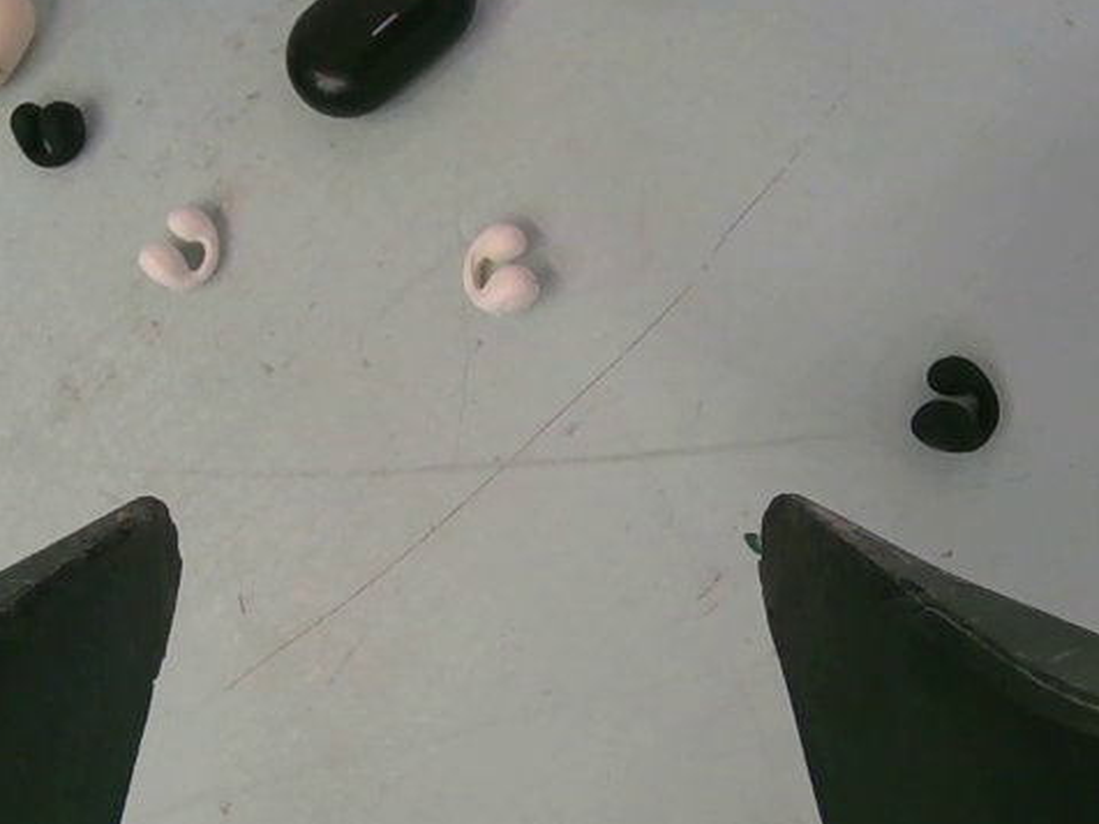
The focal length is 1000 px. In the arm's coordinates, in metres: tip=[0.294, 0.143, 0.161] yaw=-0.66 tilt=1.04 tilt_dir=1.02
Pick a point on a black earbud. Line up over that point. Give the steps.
Black earbud: at (954, 405)
Where the gripper would land: (564, 531)
Offset right in the image ~ 0.110 m
Offset up in the image ~ 0.033 m
Image right, in the arm's axes = (cos(yaw), sin(yaw)) = (cos(-0.66), sin(-0.66)) = (0.790, -0.613)
Image up, in the arm's axes = (-sin(yaw), cos(yaw)) = (0.613, 0.790)
Move = offset right * image right + offset up * image up = 0.110 * (0.790, -0.613) + 0.033 * (0.613, 0.790) = (0.107, -0.041) m
New position = tip + move = (0.294, 0.143) + (0.107, -0.041) = (0.401, 0.102) m
Distance to move = sqrt(0.107**2 + (-0.041)**2) = 0.115 m
Lined up to begin with (within 0.02 m)? 0.115 >= 0.02, so no
